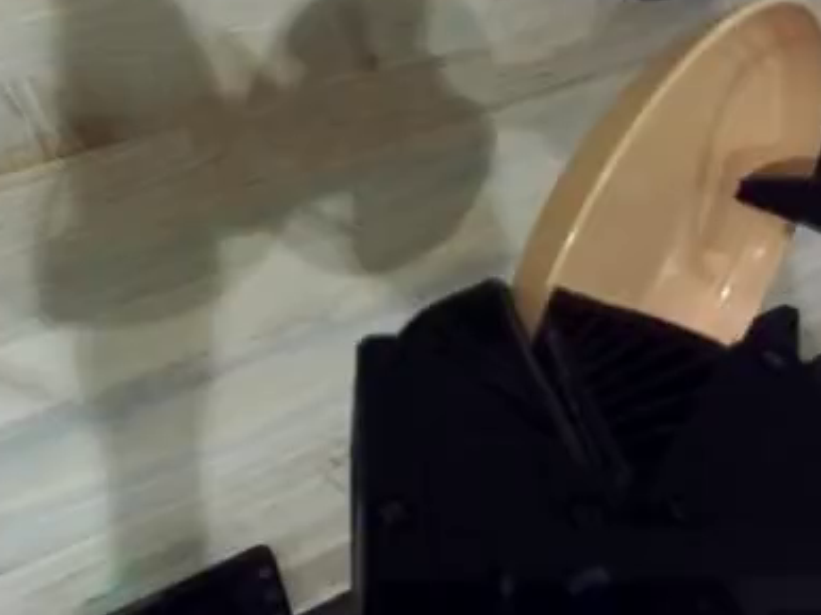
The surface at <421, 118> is 0 centimeters above the table.
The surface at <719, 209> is 28 centimeters above the table.
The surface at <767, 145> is 28 centimeters above the table.
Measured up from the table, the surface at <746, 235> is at 28 centimeters.
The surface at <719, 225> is 28 centimeters above the table.
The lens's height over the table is 45 centimeters.
